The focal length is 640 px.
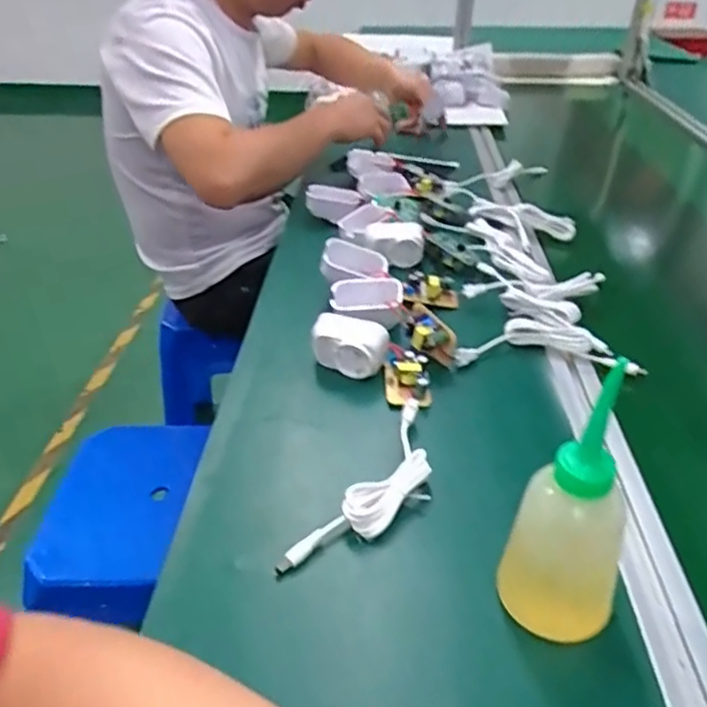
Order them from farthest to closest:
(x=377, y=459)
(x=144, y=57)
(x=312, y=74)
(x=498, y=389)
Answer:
(x=312, y=74)
(x=144, y=57)
(x=498, y=389)
(x=377, y=459)

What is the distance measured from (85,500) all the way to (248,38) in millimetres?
849

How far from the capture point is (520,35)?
1758 mm

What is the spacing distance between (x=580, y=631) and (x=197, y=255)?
3.115ft

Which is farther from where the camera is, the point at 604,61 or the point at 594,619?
the point at 604,61

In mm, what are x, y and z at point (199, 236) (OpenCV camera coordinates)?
(-297, -226, 1231)

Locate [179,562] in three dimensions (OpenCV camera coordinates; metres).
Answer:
(-0.117, 0.140, 0.430)

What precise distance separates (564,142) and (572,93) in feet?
0.580

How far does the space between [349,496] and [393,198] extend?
1.794 ft

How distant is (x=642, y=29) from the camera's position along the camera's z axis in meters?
1.665

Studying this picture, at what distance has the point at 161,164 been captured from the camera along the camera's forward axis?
1.047 meters

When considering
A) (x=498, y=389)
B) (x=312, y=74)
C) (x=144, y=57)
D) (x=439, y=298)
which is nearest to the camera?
(x=498, y=389)

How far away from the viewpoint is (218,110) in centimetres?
93.4

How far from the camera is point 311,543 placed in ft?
1.410

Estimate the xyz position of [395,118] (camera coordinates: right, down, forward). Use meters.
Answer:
(0.081, -0.460, 1.244)

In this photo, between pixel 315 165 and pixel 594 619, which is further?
pixel 315 165

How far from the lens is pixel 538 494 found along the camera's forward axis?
0.358 meters

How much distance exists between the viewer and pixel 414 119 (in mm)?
1255

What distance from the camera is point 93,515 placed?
88.7 cm

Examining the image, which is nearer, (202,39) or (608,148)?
(202,39)

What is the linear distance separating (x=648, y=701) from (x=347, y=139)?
2.852 feet

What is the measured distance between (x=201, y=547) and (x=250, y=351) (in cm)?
24.3

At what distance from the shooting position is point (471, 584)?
0.439m
